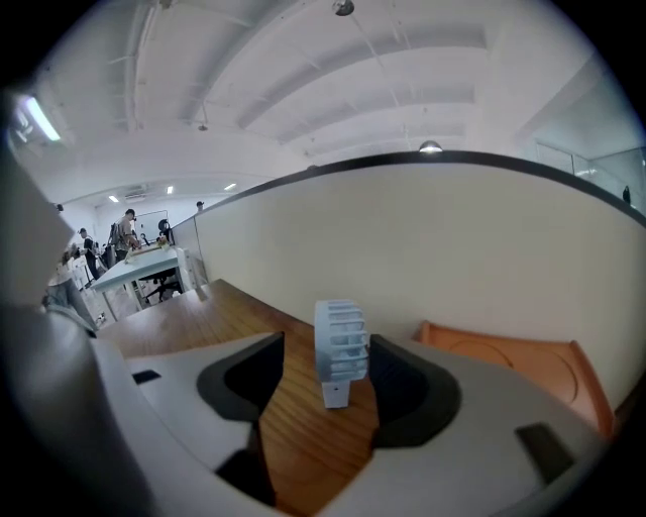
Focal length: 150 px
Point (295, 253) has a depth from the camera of 25.1 centimeters.
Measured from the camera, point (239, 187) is 428.8 centimeters away.
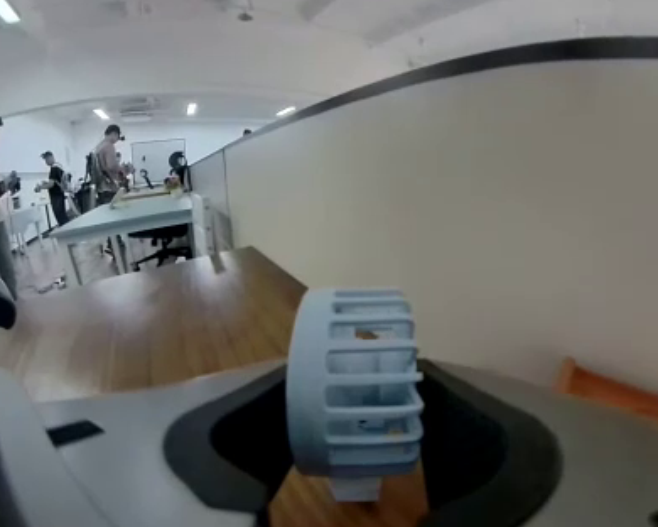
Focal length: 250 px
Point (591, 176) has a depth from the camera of 8.7 centimeters.
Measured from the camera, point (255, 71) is 357.1 centimeters away.
